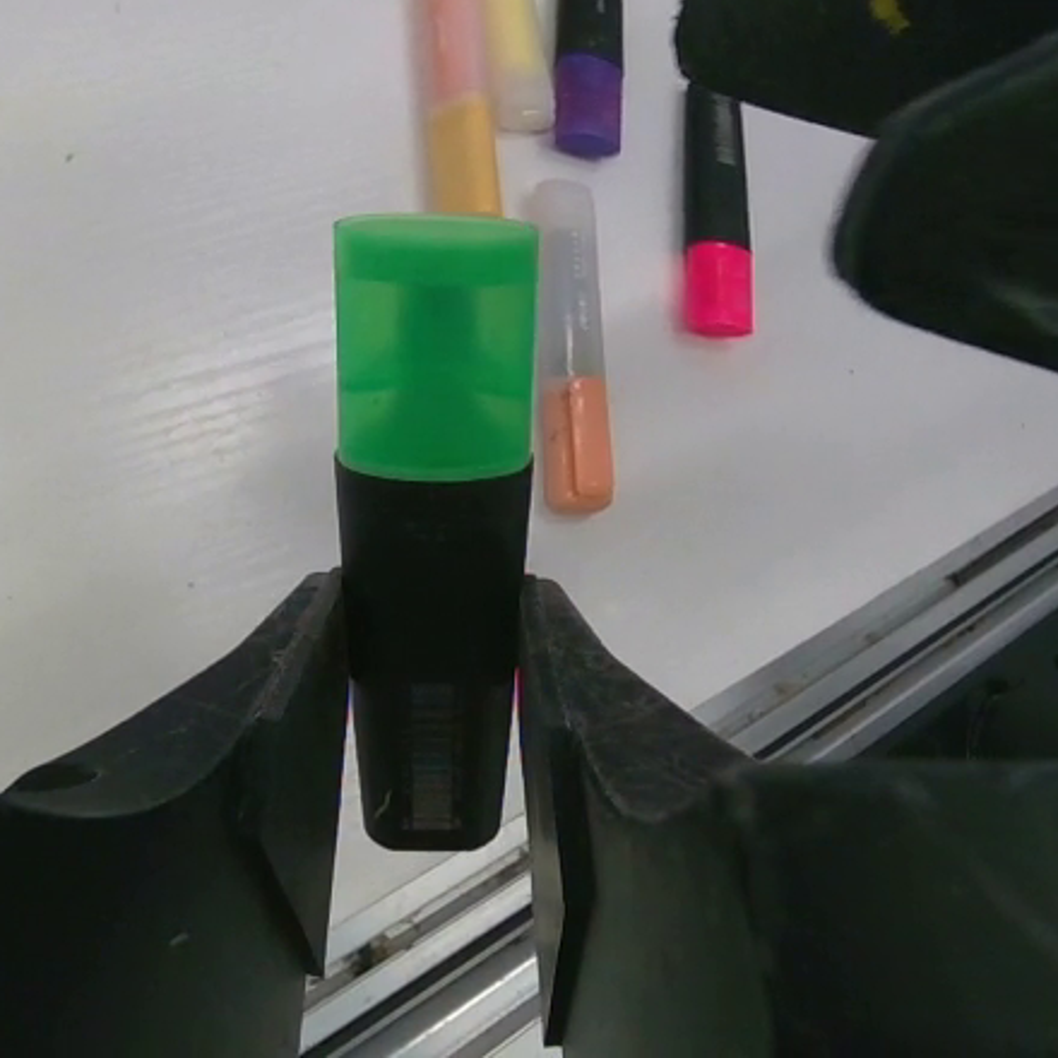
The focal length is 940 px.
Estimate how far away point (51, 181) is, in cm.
27.3
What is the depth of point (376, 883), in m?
0.28
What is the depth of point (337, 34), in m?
0.32
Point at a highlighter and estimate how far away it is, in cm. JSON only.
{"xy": [436, 289], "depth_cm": 11.5}
